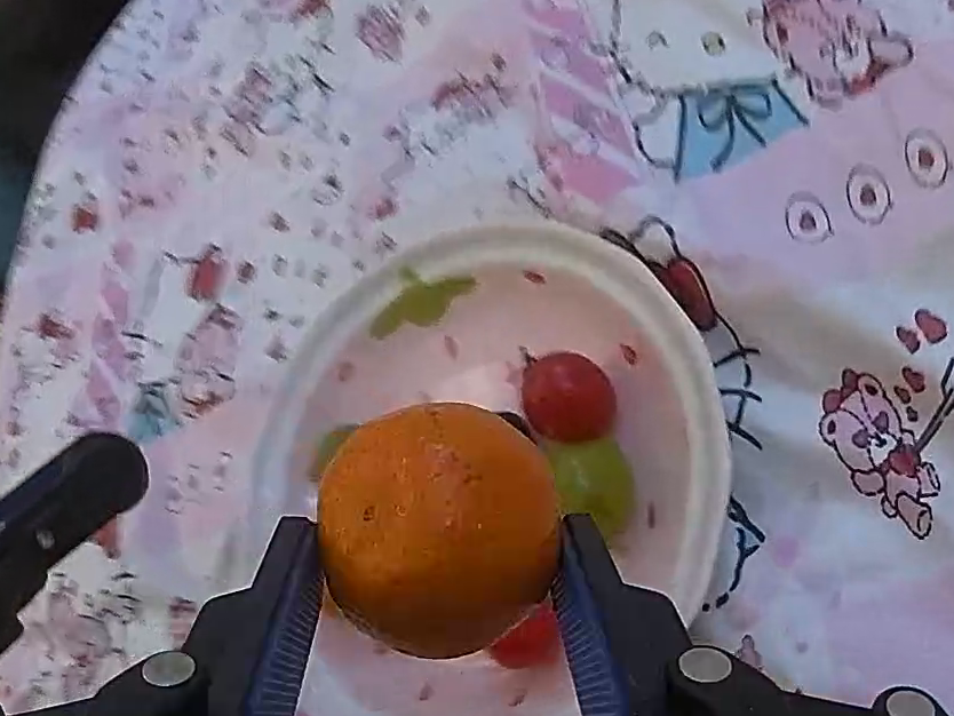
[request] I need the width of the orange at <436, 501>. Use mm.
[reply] I'd say 41 mm.
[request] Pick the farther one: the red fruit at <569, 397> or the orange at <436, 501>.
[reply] the red fruit
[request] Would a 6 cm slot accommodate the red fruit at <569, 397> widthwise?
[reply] yes
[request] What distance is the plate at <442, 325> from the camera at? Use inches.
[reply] Estimated at 11.3 in.
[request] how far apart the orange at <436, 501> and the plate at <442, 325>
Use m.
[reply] approx 0.178 m
